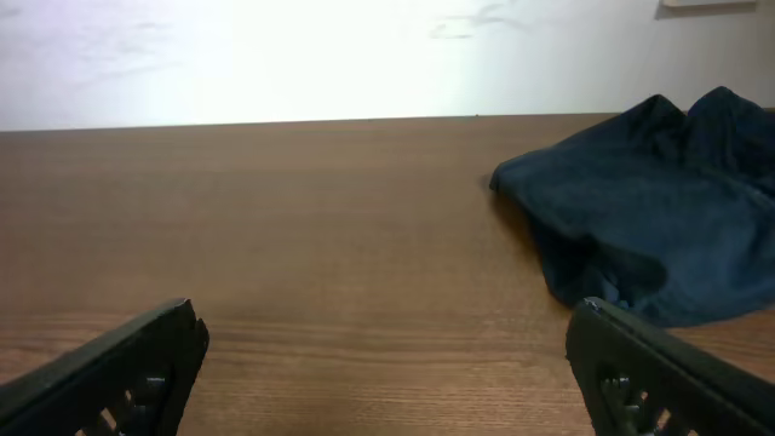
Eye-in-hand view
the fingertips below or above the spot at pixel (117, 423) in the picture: above
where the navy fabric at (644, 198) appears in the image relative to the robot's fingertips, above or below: above
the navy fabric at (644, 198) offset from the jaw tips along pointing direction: 21.0 centimetres
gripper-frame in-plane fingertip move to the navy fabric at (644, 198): right by 20.0 centimetres, then down by 4.1 centimetres
